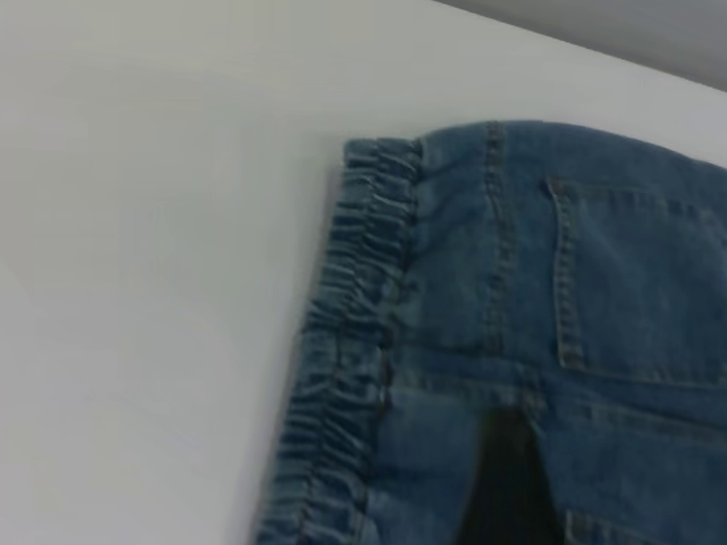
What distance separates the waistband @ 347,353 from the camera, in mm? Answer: 374 mm
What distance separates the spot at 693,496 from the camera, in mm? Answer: 398 mm
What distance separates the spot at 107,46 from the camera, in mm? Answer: 434 mm
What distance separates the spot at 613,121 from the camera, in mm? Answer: 520 mm
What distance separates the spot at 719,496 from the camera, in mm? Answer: 401 mm
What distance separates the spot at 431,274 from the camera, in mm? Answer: 406 mm
